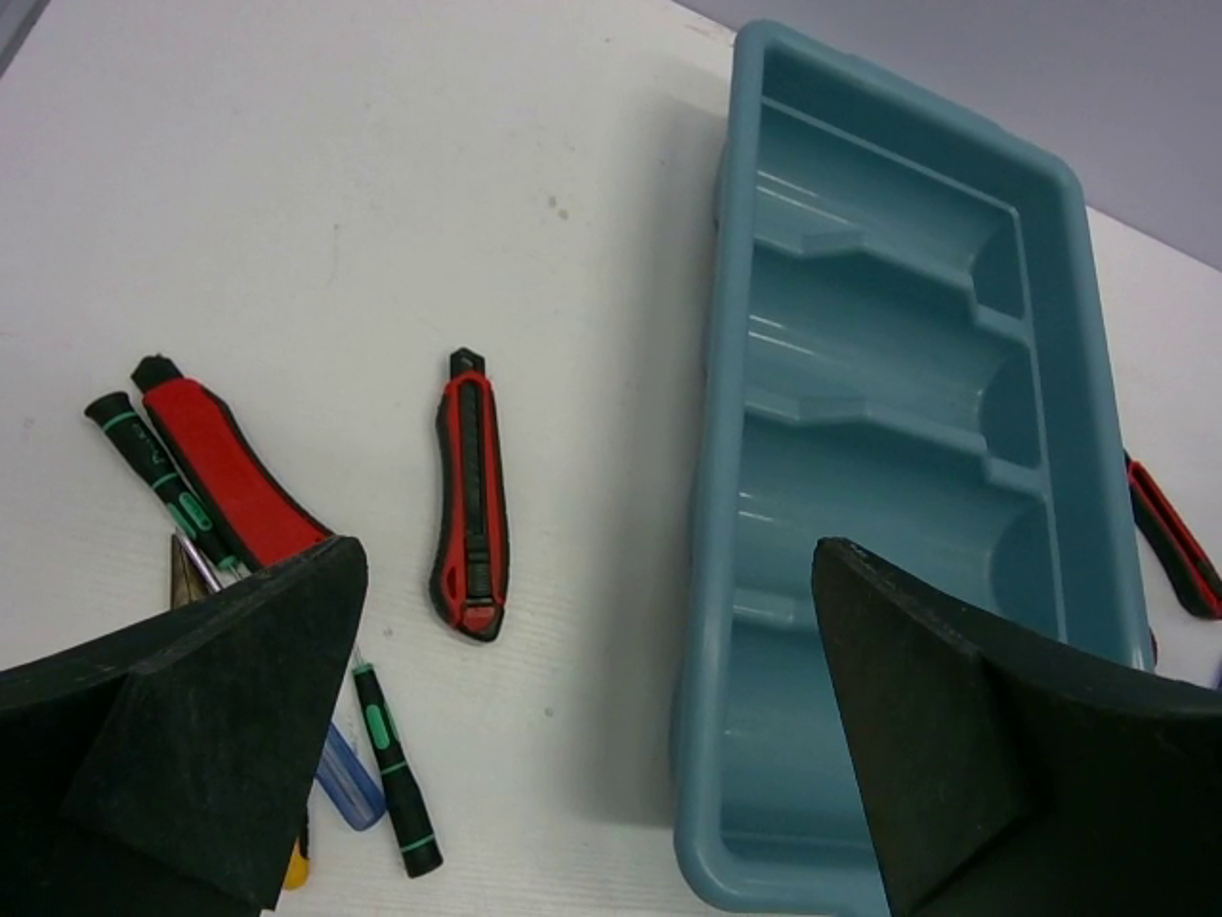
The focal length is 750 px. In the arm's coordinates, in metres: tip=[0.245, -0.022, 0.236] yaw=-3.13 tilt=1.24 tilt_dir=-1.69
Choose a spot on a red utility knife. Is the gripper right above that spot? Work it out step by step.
Red utility knife: at (468, 583)
Spot straight below the gripper: (427, 654)
Offset right in the picture ~ 0.015 m
Offset up in the picture ~ 0.034 m
Picture right, in the arm's axes = (cos(yaw), sin(yaw)) = (cos(-3.13), sin(-3.13)) = (-1.000, -0.012)
Picture up, in the arm's axes = (-sin(yaw), cos(yaw)) = (0.012, -1.000)
Move = offset right * picture right + offset up * picture up = 0.015 * (-1.000, -0.012) + 0.034 * (0.012, -1.000) = (-0.015, -0.034) m
Target = tip + move = (0.245, -0.022) + (-0.015, -0.034) = (0.230, -0.056) m
Length of the move = sqrt((-0.015)**2 + (-0.034)**2) = 0.037 m
Lined up (within 0.02 m)? 0.037 >= 0.02, so no
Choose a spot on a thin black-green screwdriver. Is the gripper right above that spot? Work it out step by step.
Thin black-green screwdriver: at (405, 801)
Spot straight below the gripper: (427, 654)
Offset right in the picture ~ -0.006 m
Offset up in the picture ~ -0.067 m
Picture right, in the arm's axes = (cos(yaw), sin(yaw)) = (cos(-3.13), sin(-3.13)) = (-1.000, -0.012)
Picture up, in the arm's axes = (-sin(yaw), cos(yaw)) = (0.012, -1.000)
Move = offset right * picture right + offset up * picture up = -0.006 * (-1.000, -0.012) + (-0.067) * (0.012, -1.000) = (0.005, 0.067) m
Target = tip + move = (0.245, -0.022) + (0.005, 0.067) = (0.250, 0.045) m
Length of the move = sqrt(0.005**2 + 0.067**2) = 0.067 m
Lined up (within 0.02 m)? 0.067 >= 0.02, so no
